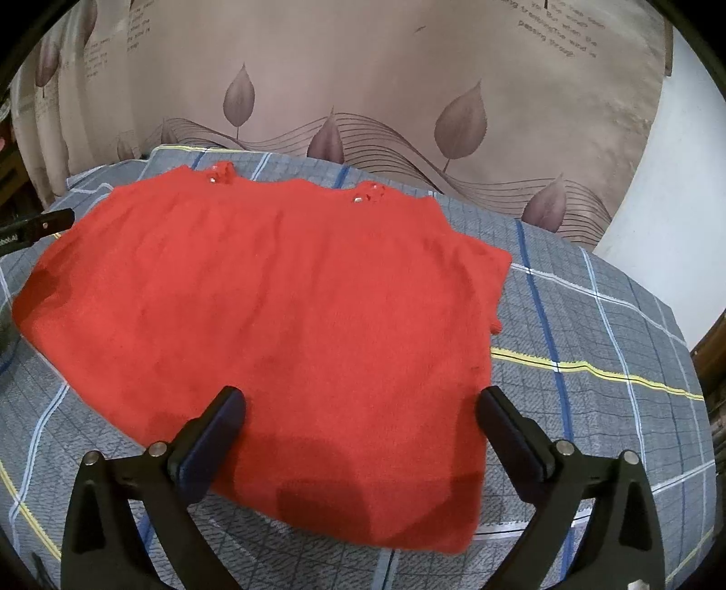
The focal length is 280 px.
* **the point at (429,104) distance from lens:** 0.222 m
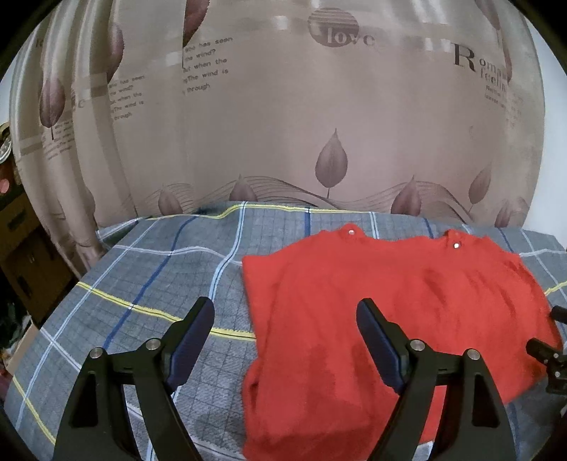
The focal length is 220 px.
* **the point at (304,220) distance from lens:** 0.327 m
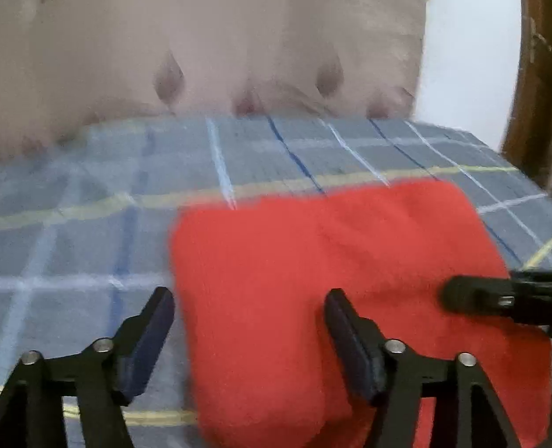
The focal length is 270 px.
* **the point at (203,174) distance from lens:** 0.317 m
